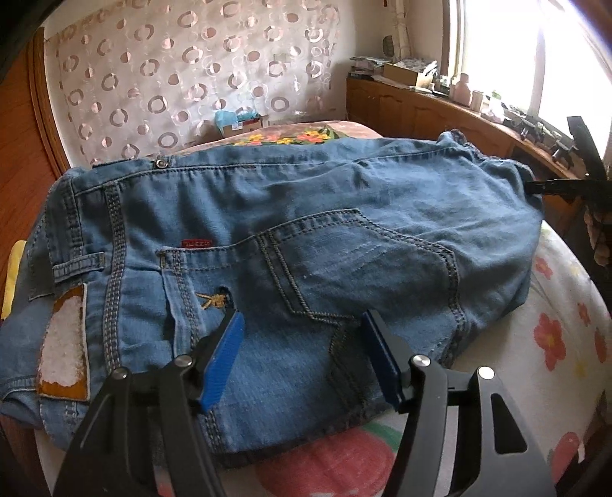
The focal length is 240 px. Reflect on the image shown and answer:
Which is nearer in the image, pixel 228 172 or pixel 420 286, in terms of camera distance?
pixel 420 286

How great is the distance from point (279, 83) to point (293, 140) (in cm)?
93.8

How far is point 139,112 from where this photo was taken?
1.167 m

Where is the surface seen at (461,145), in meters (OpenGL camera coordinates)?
(0.263, 0.181, -0.296)

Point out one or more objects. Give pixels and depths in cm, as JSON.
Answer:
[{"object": "pants", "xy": [306, 245], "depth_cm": 13.6}]

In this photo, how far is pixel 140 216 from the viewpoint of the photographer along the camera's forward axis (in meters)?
0.130

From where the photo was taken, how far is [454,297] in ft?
0.388

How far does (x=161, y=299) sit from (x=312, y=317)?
0.264 feet

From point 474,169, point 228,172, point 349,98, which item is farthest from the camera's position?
point 349,98

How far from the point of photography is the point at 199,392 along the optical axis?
0.200ft

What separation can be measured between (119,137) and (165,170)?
1.871 m

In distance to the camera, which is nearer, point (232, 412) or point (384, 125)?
point (232, 412)

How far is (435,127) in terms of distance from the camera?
114.4 cm

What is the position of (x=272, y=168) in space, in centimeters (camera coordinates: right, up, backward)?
(-2.5, 6.9, -18.0)

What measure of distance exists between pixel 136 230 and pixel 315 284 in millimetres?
124

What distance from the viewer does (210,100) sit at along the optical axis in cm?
139.4

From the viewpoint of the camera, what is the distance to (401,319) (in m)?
0.113

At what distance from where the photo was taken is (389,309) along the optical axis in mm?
115
